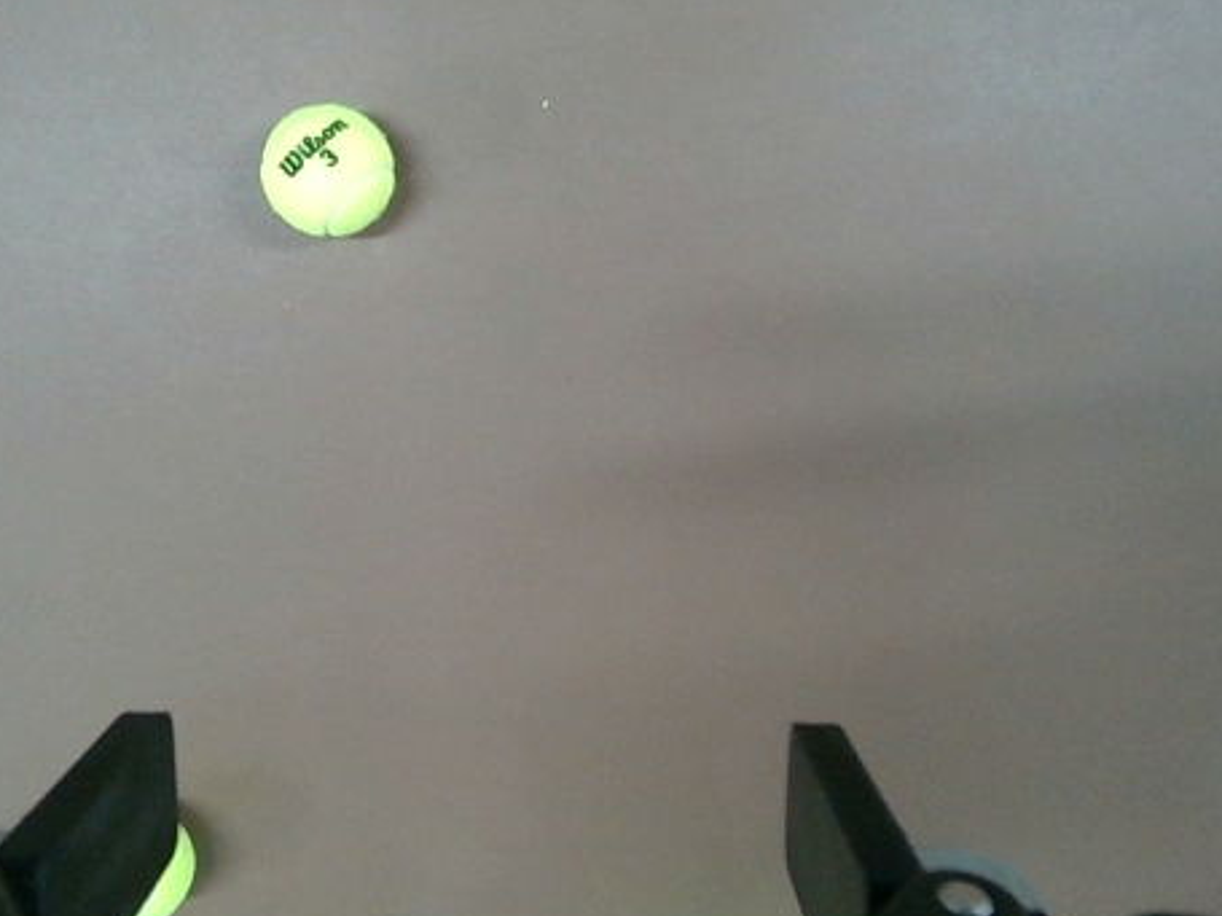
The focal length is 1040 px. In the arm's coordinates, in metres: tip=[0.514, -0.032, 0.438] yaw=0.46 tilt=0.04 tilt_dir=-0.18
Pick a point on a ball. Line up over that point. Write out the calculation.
Ball: at (329, 167)
Going straight down, the gripper lands at: (504, 408)
Offset right in the picture ≈ -0.085 m
Offset up in the picture ≈ 0.131 m
Picture right, in the arm's axes = (cos(yaw), sin(yaw)) = (cos(0.46), sin(0.46)) = (0.896, 0.444)
Picture up, in the arm's axes = (-sin(yaw), cos(yaw)) = (-0.444, 0.896)
Move = offset right · picture right + offset up · picture up = -0.085 · (0.896, 0.444) + 0.131 · (-0.444, 0.896) = (-0.134, 0.080) m
Goal = tip + move = (0.514, -0.032) + (-0.134, 0.080) = (0.380, 0.048) m
Distance to move = √((-0.134)² + 0.080²) = 0.156 m
Lined up before moving (within 0.02 m)? 0.156 ≥ 0.02, so no
